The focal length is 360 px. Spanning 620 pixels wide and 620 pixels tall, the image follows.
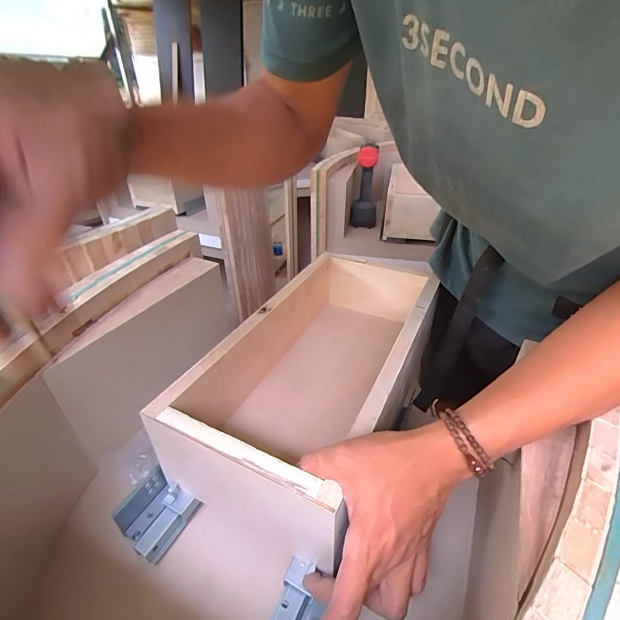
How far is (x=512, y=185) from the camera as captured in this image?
0.218 meters

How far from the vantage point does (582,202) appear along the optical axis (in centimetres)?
19.4

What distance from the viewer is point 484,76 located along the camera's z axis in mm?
186

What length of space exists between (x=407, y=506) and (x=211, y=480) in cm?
17.8

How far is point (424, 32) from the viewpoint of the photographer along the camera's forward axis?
0.213 meters

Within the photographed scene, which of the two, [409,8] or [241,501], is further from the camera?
[241,501]

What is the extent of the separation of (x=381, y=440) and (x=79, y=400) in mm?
348

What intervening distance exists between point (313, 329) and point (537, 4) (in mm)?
505

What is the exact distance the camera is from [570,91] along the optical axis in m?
0.157

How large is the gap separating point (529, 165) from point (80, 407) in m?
0.482

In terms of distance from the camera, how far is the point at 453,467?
254 mm

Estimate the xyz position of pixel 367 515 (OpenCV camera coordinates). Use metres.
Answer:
(0.040, 0.145, 0.251)

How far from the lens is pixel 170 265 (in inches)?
20.68

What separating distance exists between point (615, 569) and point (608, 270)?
217mm

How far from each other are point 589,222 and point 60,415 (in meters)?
0.491

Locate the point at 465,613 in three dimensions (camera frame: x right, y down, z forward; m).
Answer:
(0.136, 0.266, 0.313)

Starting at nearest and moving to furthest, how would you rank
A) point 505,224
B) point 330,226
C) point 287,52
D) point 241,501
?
point 505,224
point 287,52
point 241,501
point 330,226

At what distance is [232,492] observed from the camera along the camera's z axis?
0.323 m

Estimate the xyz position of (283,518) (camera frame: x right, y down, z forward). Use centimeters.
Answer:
(-2.2, 17.5, 30.0)

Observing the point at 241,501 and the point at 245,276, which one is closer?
the point at 241,501

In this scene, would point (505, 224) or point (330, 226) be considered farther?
point (330, 226)

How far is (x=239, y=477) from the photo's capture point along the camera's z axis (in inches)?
11.77

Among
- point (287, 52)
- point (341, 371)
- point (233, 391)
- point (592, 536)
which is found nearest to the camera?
point (592, 536)
